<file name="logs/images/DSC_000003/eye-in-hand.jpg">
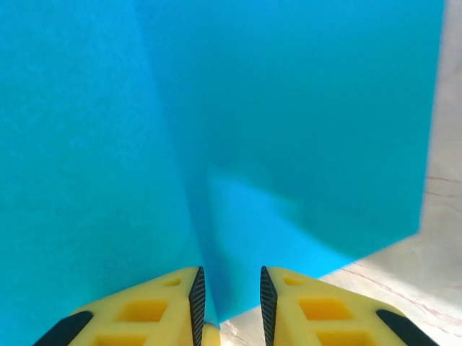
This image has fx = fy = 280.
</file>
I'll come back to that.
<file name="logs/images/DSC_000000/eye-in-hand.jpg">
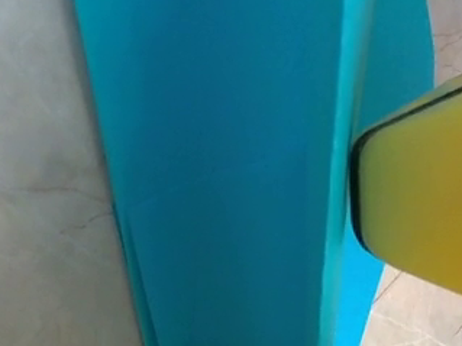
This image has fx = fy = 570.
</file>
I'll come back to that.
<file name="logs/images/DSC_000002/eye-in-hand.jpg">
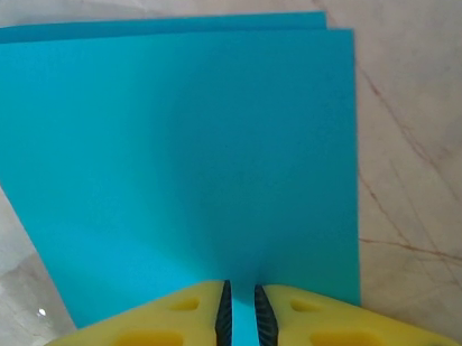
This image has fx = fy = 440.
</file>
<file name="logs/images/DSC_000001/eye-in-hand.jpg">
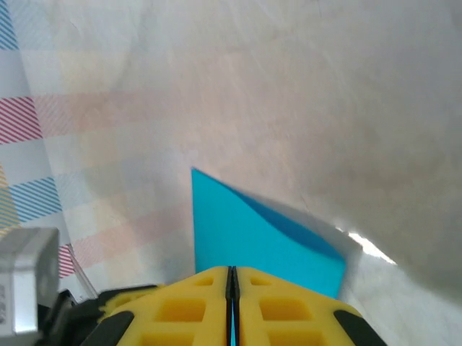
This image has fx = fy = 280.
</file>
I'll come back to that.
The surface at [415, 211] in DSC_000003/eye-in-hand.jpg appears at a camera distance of 8.1 cm.
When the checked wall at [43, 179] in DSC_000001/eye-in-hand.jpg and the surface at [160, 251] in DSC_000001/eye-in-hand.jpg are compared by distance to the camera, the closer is the surface at [160, 251] in DSC_000001/eye-in-hand.jpg.
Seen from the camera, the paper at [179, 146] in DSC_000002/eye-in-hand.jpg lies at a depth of 8.2 cm.
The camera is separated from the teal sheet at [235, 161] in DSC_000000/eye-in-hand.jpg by 9.4 cm.
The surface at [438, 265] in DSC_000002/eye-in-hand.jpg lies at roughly 6.5 cm from the camera.
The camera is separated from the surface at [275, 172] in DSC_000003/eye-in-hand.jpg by 10.4 cm.
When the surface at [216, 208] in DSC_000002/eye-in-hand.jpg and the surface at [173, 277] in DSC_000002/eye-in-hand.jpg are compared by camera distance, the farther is the surface at [173, 277] in DSC_000002/eye-in-hand.jpg.
